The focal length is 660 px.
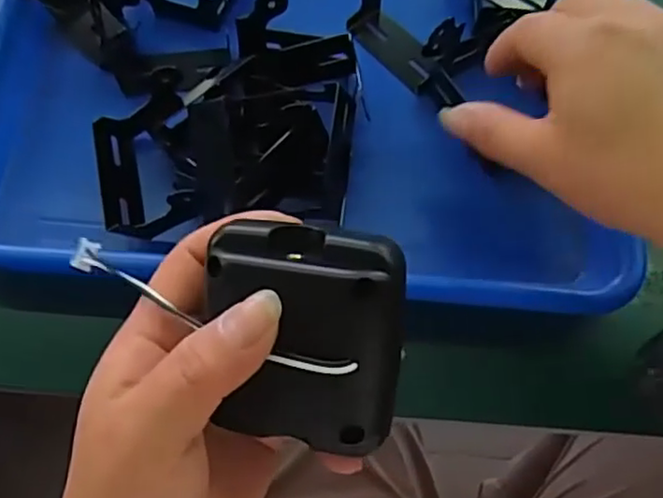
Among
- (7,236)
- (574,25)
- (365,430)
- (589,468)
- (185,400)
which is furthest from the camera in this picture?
(589,468)

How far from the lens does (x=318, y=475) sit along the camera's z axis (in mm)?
490

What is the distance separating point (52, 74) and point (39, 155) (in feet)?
0.16

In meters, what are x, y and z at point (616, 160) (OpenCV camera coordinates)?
(0.097, -0.030, 0.224)

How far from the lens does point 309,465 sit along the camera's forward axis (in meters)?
0.49

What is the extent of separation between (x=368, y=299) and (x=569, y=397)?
0.631ft

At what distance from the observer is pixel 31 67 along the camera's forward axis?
1.128 feet

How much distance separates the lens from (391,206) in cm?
38.1

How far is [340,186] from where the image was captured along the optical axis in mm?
310

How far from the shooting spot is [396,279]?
0.20 metres

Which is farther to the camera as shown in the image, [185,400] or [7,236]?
[7,236]

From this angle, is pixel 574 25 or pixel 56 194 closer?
pixel 574 25

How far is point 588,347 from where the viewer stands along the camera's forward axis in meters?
0.34

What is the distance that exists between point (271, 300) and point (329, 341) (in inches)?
0.84

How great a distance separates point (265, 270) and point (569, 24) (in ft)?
0.48

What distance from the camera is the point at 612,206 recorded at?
0.24 m

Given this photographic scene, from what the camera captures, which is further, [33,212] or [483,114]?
[33,212]

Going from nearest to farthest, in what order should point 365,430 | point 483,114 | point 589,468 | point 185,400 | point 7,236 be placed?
point 185,400, point 365,430, point 483,114, point 7,236, point 589,468

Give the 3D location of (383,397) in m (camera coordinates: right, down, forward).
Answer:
(0.016, 0.047, 0.210)

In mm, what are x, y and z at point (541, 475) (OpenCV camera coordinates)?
(188, 202, 596)

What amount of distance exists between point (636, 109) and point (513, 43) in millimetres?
74

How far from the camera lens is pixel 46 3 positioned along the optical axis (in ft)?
1.13
